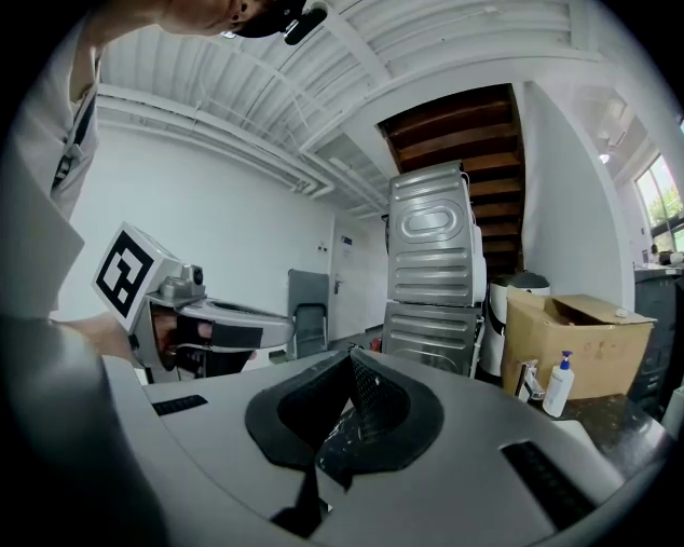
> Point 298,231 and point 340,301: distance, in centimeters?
130 cm
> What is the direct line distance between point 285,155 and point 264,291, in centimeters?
149 cm
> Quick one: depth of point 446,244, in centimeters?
74 cm
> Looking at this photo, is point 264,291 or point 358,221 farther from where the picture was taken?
point 358,221
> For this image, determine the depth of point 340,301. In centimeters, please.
267 cm
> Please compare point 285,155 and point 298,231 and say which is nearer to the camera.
point 285,155
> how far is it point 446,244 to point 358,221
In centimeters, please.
252 cm
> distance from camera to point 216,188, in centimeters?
134 cm
